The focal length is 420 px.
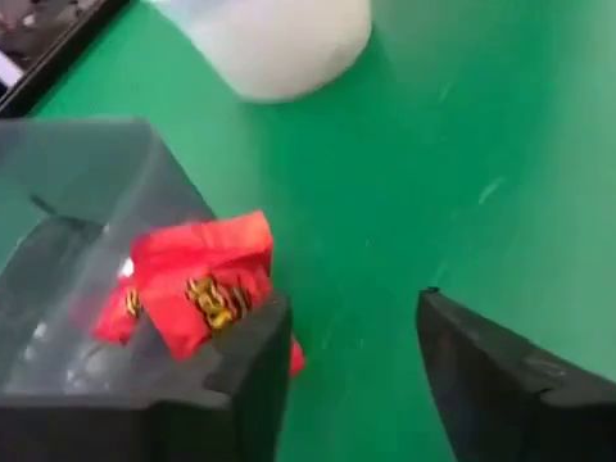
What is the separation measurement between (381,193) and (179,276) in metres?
0.104

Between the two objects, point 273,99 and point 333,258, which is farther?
point 273,99

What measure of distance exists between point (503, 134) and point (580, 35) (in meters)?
0.074

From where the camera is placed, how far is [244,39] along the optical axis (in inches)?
8.79

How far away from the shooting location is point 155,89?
0.323 metres

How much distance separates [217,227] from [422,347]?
8.4 centimetres

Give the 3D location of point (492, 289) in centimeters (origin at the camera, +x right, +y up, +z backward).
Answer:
(7.2, -2.3, -16.0)

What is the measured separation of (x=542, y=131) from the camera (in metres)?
0.188

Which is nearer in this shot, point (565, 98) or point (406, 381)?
point (406, 381)

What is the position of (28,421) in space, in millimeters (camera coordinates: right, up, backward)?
(-24, -16, -36)

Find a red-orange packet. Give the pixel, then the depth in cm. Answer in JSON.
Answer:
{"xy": [193, 289], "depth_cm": 14.3}

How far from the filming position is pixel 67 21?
9.041 ft

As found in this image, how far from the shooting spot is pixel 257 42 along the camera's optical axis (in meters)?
0.226

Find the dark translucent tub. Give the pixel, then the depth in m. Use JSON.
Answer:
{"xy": [19, 244], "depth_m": 0.279}

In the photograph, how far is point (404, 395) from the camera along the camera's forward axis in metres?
0.152

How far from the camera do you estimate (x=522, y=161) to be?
7.23 inches

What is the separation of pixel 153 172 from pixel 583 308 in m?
0.162

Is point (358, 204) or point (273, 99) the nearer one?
point (358, 204)

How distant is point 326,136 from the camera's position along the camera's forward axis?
0.233m
